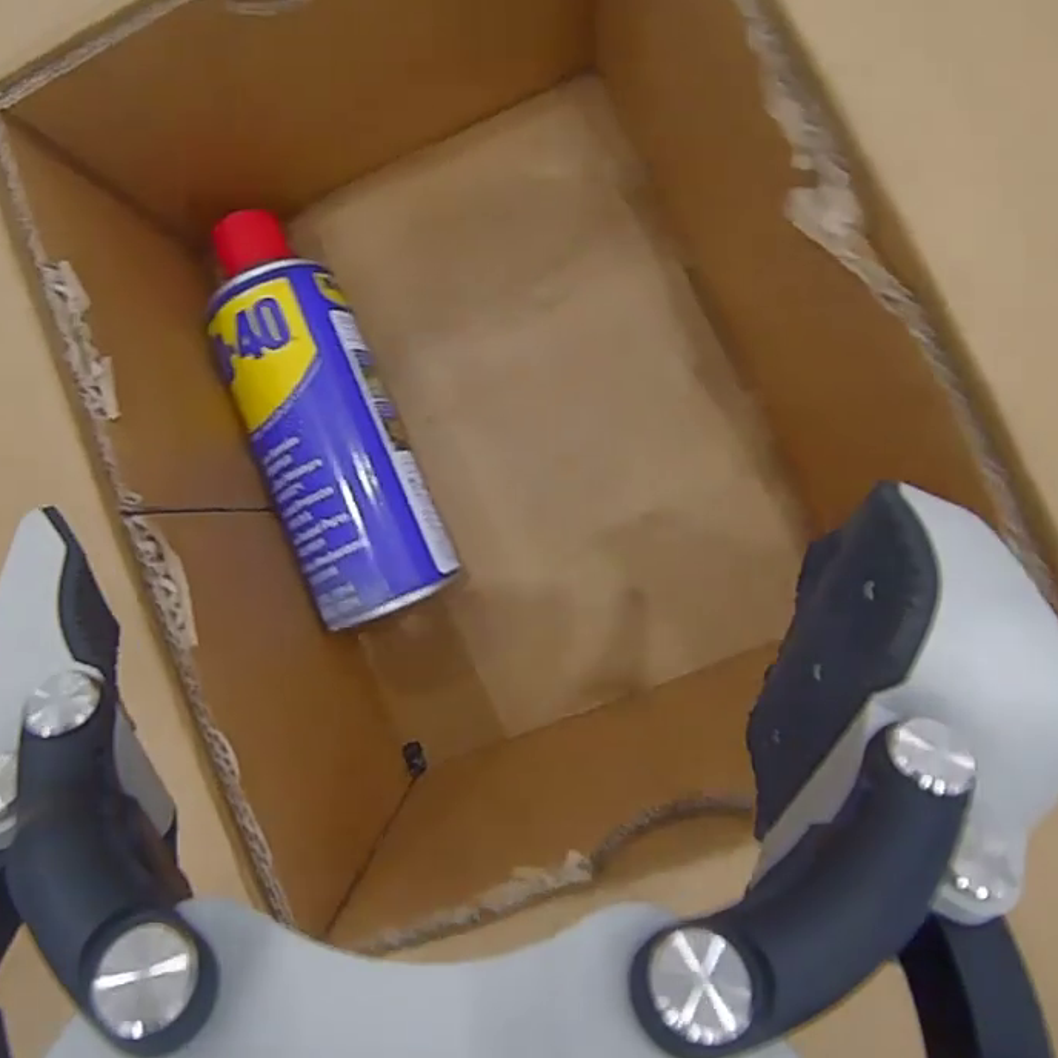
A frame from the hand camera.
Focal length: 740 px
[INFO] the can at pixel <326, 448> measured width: 63 mm.
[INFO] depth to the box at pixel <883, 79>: 187 mm.
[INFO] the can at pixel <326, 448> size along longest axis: 198 mm.
